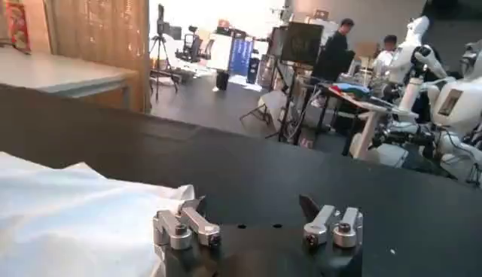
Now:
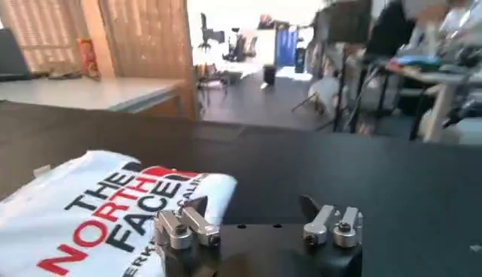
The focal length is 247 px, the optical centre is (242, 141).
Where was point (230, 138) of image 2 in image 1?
[184, 137]
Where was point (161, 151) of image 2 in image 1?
[109, 143]
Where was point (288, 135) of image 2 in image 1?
[240, 141]
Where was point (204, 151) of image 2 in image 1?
[157, 148]
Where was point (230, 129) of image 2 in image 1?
[184, 128]
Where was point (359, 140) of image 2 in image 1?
[303, 152]
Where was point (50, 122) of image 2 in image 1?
out of view
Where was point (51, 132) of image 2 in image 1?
out of view
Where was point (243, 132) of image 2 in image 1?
[197, 133]
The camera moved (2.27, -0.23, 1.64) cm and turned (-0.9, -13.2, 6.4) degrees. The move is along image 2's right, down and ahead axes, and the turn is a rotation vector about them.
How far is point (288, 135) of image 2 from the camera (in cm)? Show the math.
Match in image 1: (240, 141)
Lens distortion: small
Corrected for the turn = (240, 141) rotated by (0.9, 13.2, -6.4) degrees = (298, 134)
Parallax in x = 298 - 288 = 10 px
Pixels from centre = 298 - 242 = 56 px
Depth = (focal length · move right - pixels from centre · move ahead) / parallax = (247 · 2.27 - 56 · 1.64) / 10 = (560.69 - 91.84) / 10 = 468.85 / 10 = 46.9 cm
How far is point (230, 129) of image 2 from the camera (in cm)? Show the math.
Match in image 1: (184, 128)
Lens distortion: small
Corrected for the turn = (184, 128) rotated by (0.9, 13.2, -6.4) degrees = (241, 128)
Parallax in x = 241 - 230 = 11 px
Pixels from centre = 241 - 242 = -1 px
Depth = (focal length · move right - pixels from centre · move ahead) / parallax = (247 · 2.27 - (-1) · 1.64) / 11 = (560.69 - (-1.64)) / 11 = 562.33 / 11 = 51.1 cm
